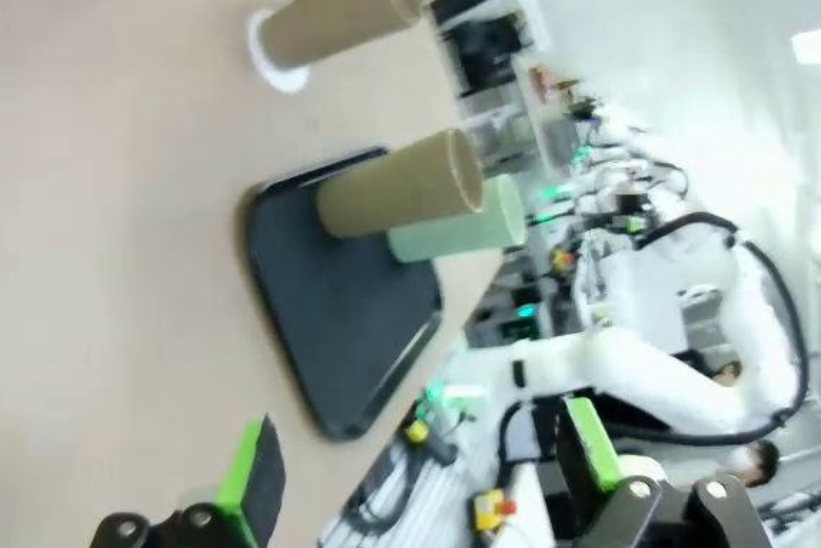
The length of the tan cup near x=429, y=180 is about 0.172 m.
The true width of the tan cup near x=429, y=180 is 0.069 m.
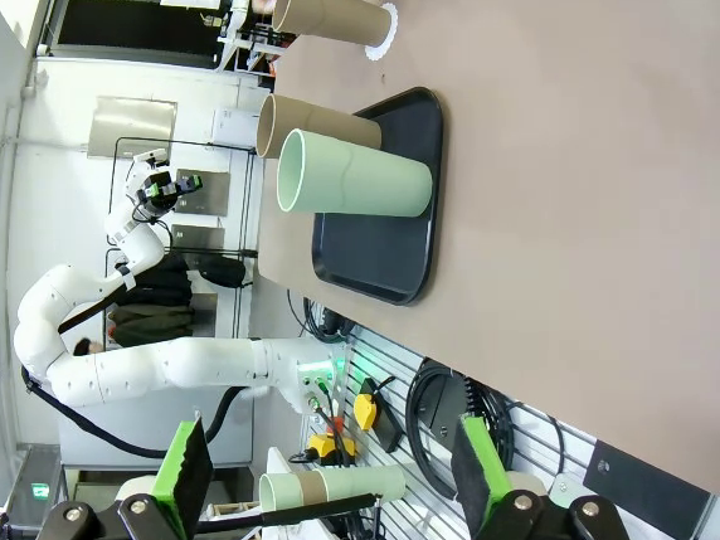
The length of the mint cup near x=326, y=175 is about 0.172 m.
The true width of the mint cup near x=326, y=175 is 0.073 m.
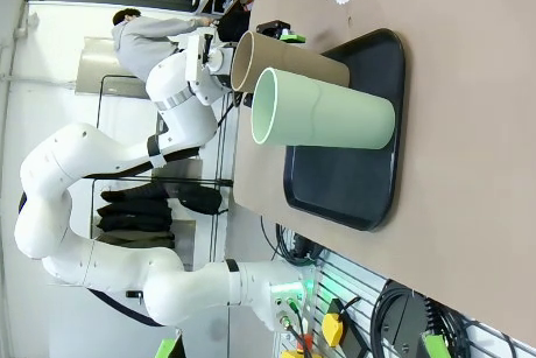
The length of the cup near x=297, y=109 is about 0.172 m.
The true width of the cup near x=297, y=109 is 0.071 m.
